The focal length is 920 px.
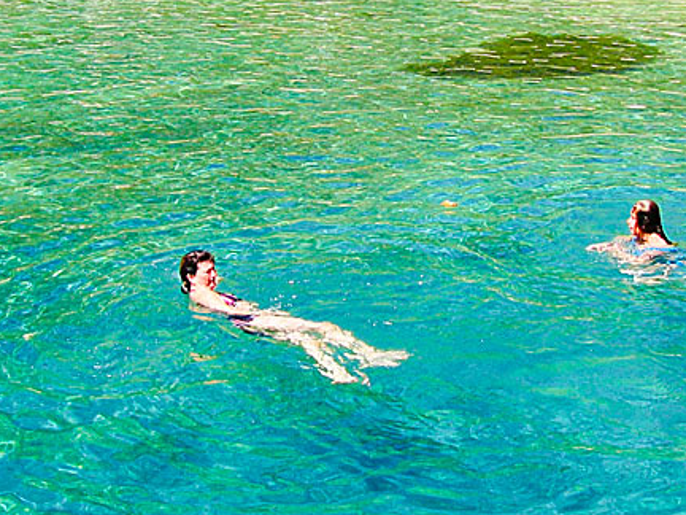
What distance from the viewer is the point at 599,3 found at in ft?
89.9

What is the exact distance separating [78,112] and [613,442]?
12.5m

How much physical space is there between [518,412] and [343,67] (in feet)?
43.7

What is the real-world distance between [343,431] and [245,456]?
2.64ft

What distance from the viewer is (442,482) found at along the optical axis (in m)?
6.82

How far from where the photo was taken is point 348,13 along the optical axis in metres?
26.4

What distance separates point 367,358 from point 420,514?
208cm

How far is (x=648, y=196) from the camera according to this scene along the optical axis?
39.0 ft

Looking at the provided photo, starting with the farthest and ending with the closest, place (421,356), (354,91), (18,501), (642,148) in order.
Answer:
(354,91)
(642,148)
(421,356)
(18,501)

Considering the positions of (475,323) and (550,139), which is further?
(550,139)

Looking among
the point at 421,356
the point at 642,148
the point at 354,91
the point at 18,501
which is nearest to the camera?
the point at 18,501

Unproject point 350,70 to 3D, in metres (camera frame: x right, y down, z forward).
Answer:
(0.16, -3.98, 19.43)

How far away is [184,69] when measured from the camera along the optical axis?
790 inches

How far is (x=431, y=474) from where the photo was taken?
6923mm

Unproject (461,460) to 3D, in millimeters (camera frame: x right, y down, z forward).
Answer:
(900, 1524, 7058)

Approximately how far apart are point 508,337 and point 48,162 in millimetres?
8252

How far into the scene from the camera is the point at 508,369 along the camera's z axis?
27.1 feet

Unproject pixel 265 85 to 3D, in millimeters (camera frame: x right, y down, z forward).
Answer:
(-1544, -3472, 18437)

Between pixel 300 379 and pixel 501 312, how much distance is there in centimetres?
224

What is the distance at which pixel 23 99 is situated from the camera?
17688 millimetres

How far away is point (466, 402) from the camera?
7801mm

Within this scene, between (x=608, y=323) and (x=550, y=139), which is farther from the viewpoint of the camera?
(x=550, y=139)

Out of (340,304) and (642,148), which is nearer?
(340,304)
